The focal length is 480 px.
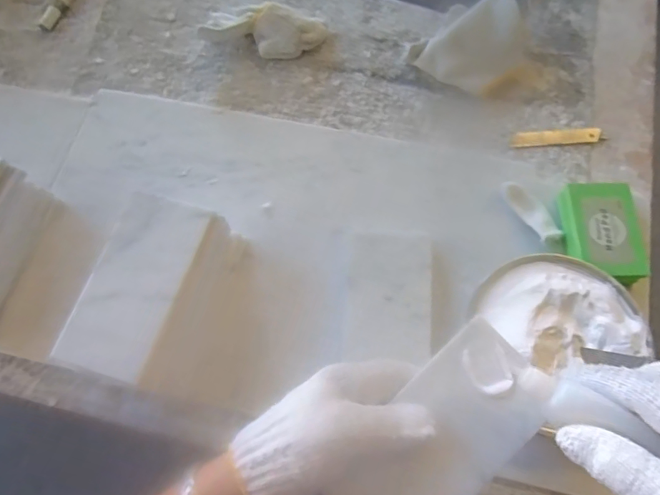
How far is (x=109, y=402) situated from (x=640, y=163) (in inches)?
23.08

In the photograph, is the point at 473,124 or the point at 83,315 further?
the point at 473,124

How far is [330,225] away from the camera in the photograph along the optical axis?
0.493 metres

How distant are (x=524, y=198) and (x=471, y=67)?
16.8cm

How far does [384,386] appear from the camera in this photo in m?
0.318

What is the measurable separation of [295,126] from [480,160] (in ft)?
0.673

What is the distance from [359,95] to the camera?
554 mm

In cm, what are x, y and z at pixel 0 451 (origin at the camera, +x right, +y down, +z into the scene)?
(-76.7, 47.6, 114.1)

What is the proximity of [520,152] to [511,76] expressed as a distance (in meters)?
0.092

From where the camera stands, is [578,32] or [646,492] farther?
[578,32]

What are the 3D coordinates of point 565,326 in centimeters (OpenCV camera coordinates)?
(19.7, 6.6, 39.7)

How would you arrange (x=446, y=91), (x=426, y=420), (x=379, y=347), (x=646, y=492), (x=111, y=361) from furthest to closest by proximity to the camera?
(x=446, y=91) > (x=379, y=347) > (x=111, y=361) > (x=426, y=420) > (x=646, y=492)

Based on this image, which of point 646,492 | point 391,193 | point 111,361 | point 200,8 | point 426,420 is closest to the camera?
point 646,492

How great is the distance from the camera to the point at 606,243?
42.9 centimetres

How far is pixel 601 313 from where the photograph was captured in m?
0.400

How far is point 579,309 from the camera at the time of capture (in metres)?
0.404

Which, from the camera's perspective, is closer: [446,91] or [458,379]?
[458,379]

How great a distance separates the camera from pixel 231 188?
50.6cm

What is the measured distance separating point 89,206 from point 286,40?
28.2 cm

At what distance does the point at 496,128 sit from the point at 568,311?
0.224m

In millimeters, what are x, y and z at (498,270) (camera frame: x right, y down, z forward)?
(151, 21, 427)

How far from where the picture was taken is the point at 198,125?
54.1 centimetres

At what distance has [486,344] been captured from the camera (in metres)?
0.314
